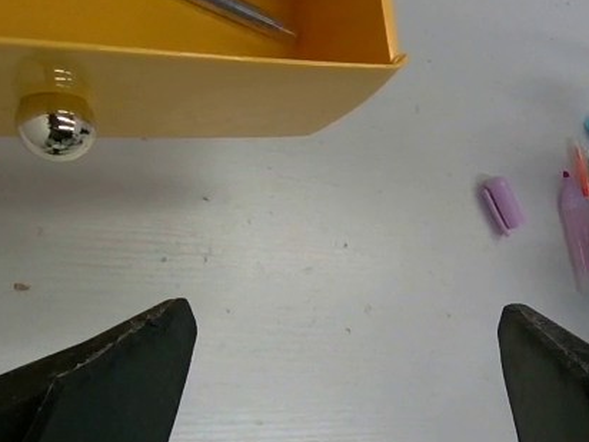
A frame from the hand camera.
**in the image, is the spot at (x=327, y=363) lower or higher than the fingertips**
lower

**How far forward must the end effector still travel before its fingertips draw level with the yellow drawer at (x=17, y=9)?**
0.117 m

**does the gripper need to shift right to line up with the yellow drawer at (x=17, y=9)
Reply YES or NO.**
NO

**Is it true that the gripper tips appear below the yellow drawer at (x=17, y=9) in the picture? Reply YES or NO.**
YES

